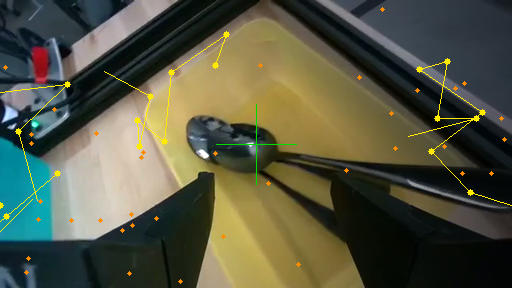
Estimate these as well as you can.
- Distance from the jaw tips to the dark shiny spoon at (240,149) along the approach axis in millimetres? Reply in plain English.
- Looking down the gripper's axis, the fingertips are behind the dark shiny spoon at (240,149) by 95 mm.
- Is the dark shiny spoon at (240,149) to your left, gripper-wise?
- yes
